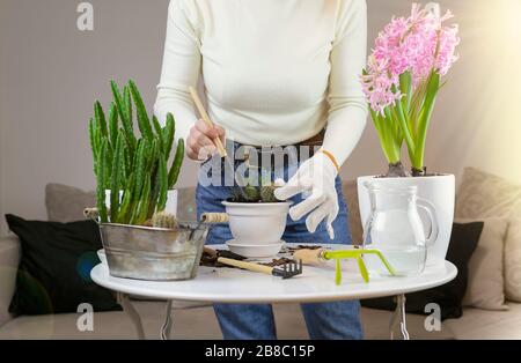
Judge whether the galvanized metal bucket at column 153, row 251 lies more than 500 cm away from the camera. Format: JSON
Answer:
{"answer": false}
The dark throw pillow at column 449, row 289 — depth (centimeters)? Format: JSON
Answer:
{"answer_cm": 374.3}
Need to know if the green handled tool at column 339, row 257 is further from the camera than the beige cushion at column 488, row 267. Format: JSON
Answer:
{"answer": false}
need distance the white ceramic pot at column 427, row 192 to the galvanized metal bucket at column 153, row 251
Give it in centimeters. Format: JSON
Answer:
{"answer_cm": 68.7}
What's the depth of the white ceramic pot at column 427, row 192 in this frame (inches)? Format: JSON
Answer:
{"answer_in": 96.6}
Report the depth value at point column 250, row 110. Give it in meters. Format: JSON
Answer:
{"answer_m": 2.672}
